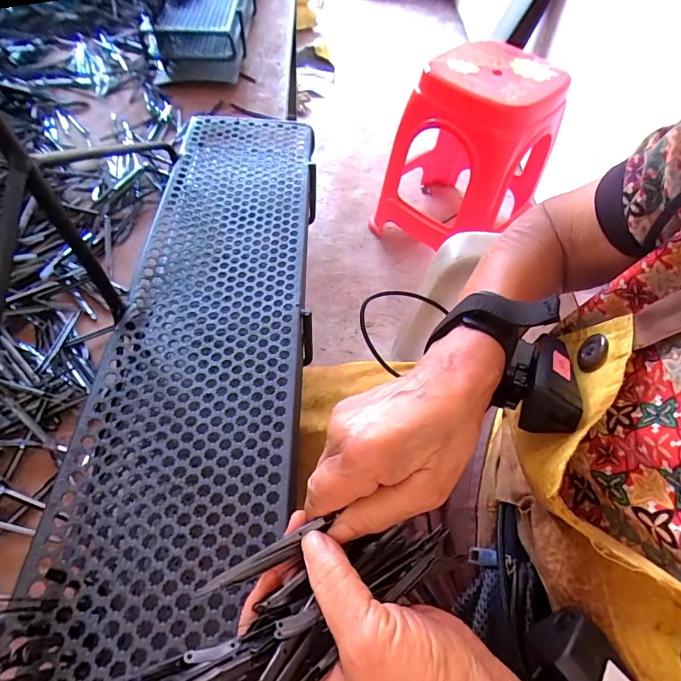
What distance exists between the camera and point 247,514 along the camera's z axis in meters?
0.250

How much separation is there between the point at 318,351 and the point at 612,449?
0.860 meters

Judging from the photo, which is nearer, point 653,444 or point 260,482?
point 653,444

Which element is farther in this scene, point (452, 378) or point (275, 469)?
point (275, 469)

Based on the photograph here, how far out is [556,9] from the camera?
118.0 centimetres

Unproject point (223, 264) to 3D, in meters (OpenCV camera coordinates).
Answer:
(-0.106, -0.069, 0.377)

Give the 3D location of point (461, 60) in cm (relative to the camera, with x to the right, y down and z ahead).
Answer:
(26.9, -62.2, 91.8)

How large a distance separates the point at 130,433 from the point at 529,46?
4.997 feet

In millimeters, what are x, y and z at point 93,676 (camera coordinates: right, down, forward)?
(-122, 166, 204)

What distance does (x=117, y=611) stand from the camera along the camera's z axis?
22.1 cm

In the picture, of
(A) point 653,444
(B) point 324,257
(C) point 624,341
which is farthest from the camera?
(B) point 324,257

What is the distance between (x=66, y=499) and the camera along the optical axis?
246 mm

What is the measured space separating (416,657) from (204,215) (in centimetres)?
38.5

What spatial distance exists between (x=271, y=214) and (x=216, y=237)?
0.201 feet

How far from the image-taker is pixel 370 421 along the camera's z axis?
19.6cm

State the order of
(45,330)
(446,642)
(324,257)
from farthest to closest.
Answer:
(324,257), (45,330), (446,642)

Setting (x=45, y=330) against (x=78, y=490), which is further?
(x=45, y=330)

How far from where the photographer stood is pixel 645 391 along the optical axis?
0.232 m

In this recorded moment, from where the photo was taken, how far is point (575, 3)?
3.832ft

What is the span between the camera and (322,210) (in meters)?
1.354

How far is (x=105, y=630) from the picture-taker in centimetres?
21.6

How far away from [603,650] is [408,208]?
114.9 cm

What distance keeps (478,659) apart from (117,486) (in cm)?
21.7
